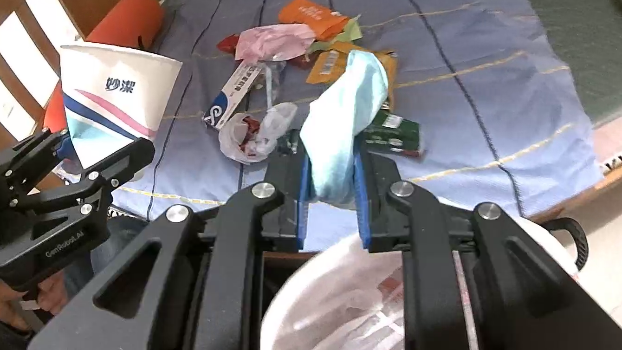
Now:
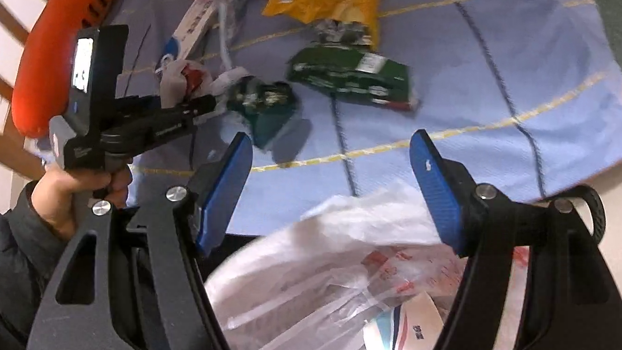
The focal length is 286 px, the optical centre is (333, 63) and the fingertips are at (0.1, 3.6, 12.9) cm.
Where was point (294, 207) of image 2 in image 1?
[335, 231]
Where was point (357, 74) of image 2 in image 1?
[380, 129]
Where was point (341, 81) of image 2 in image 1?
[368, 135]
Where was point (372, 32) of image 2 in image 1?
[390, 99]
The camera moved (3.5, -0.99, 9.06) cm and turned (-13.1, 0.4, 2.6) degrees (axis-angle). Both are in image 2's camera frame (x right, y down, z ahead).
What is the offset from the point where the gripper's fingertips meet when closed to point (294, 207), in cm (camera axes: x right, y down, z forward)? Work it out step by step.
Match in image 1: (335, 231)
Lens distortion: too large to triangulate
Depth by eye ≈ 22.9 cm
Right of the camera ≈ -3.5 cm
Down from the camera ≈ 12.7 cm
Offset = (right, down, depth) - fingertips = (-3.5, 12.7, 22.9) - (0.1, 3.6, 12.9) = (-3.6, 9.1, 10.0) cm
Between the fingers? no
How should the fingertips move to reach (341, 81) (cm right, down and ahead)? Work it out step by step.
Match in image 1: (368, 135)
Lens distortion: small
Without the rotation = (368, 135) rotated by (13.1, -0.4, -2.6) degrees = (367, 67)
Shift in x = 367 - 341 = 26 px
Pixels from centre = 367 - 333 = 34 px
Depth = (focal length * move right - pixels from centre * move ahead) / shift = (286 * 3.5 - 34 * 9.06) / 26 = (1001 - 308.04) / 26 = 692.96 / 26 = 26.7 cm
Right of the camera = (x - centre x) * depth / focal length = (341 - 333) * 26.7 / 286 = 0.7 cm
Down from the camera = (y - centre y) * depth / focal length = (81 - 63) * 26.7 / 286 = 1.7 cm
Offset = (right, down, depth) - fingertips = (0.7, 1.7, 26.7) - (0.1, 3.6, 12.9) = (0.6, -1.9, 13.8) cm
Between the fingers? no
